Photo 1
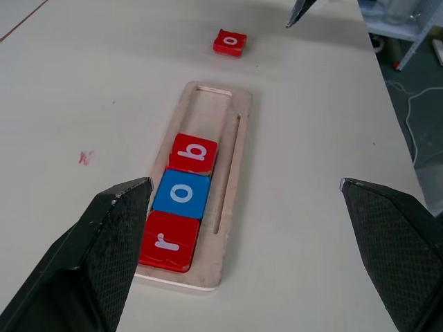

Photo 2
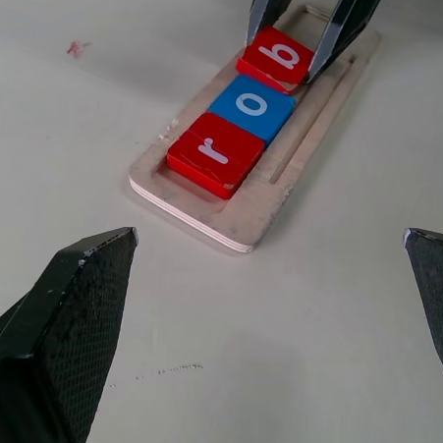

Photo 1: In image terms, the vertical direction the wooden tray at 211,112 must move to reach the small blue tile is down.
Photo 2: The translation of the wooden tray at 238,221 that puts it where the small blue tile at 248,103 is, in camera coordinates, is 0.2 inches right, 2.1 inches up and 1.0 inches forward.
